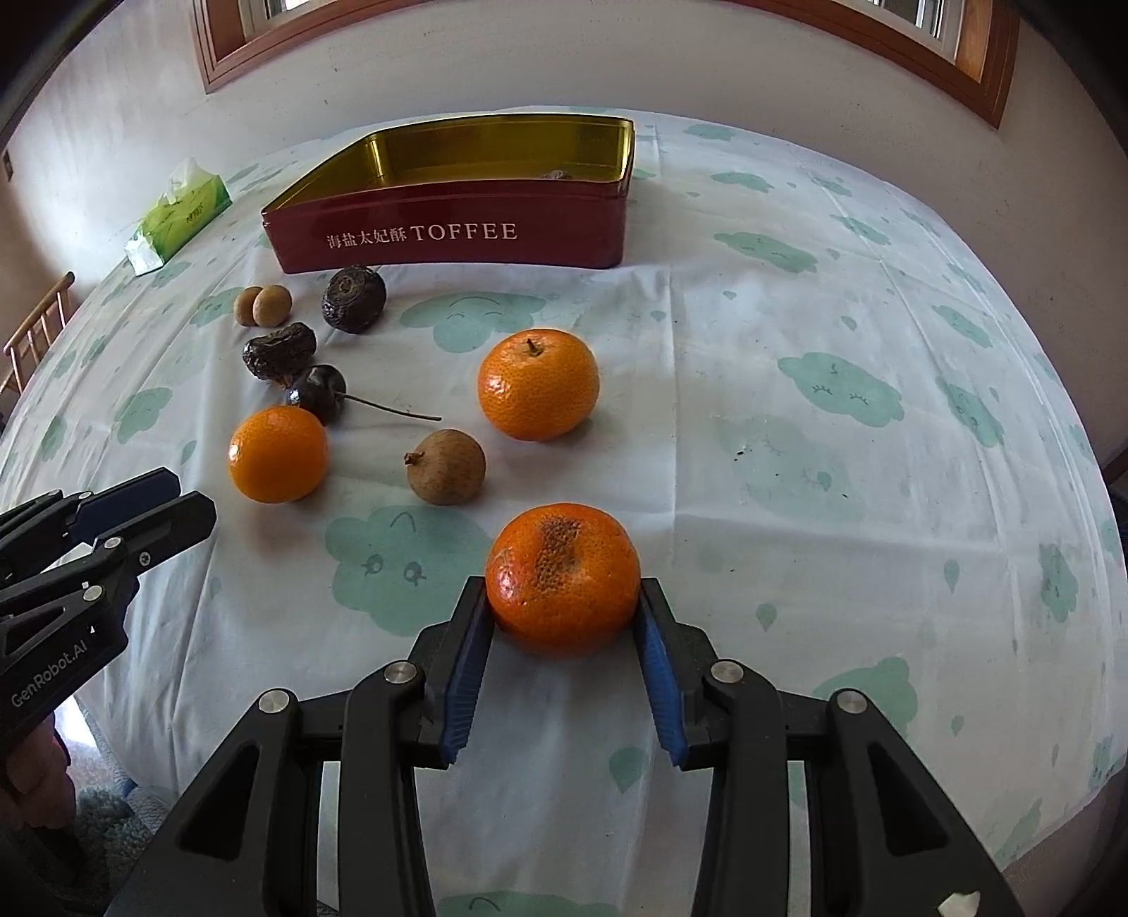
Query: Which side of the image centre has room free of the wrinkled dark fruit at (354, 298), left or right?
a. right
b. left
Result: a
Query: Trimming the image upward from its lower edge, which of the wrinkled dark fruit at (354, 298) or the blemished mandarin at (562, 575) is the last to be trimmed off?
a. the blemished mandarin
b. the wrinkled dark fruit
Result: b
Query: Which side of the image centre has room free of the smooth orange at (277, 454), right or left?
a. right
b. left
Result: a
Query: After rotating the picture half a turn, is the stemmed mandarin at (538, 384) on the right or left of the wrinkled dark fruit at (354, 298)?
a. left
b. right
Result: a
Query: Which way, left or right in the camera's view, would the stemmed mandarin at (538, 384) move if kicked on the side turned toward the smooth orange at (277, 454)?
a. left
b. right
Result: b
